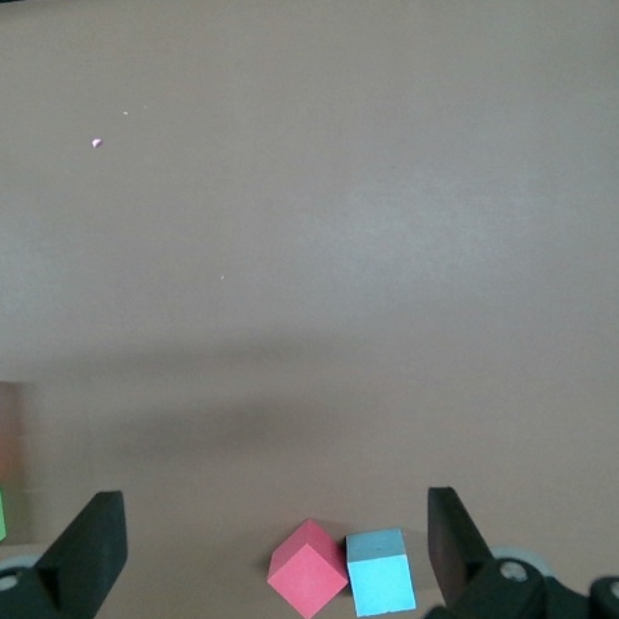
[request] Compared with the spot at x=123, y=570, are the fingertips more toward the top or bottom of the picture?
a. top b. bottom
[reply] a
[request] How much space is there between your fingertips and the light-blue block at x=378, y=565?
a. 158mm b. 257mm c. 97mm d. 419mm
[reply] d
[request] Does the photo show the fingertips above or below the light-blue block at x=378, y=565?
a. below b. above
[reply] b
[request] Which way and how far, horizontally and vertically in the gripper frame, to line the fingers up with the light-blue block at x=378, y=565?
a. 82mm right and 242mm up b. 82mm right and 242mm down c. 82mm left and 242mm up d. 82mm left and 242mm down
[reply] b
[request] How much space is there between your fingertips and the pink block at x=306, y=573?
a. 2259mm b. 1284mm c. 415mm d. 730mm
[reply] c
